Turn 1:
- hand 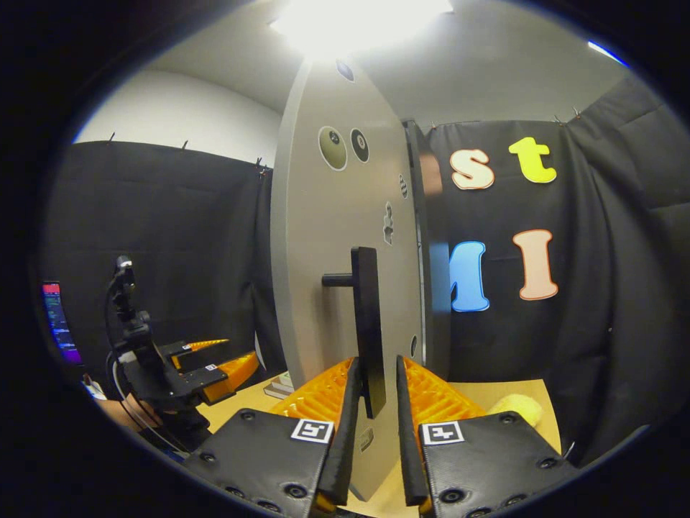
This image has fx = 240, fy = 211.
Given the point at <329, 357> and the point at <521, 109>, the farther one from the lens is the point at <521, 109>.
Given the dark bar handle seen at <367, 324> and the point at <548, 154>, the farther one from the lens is the point at <548, 154>.
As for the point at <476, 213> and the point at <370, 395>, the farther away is the point at <476, 213>.
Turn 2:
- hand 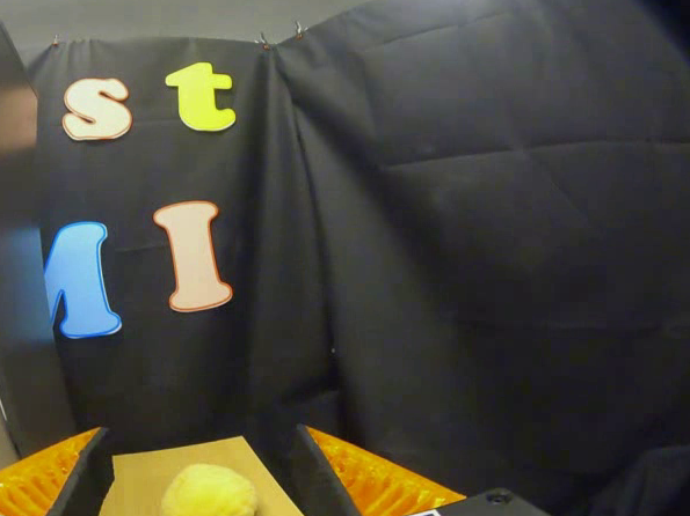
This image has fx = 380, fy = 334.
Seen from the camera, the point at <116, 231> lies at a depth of 0.72 m.
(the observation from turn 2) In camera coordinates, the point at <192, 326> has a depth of 0.81 m.
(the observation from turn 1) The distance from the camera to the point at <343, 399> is 0.09 m.
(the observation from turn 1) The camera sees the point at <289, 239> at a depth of 0.13 m.
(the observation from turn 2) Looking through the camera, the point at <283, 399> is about 0.92 m away.
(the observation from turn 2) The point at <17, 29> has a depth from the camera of 0.58 m.
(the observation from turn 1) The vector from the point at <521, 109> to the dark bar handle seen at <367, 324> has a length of 1.37 m.
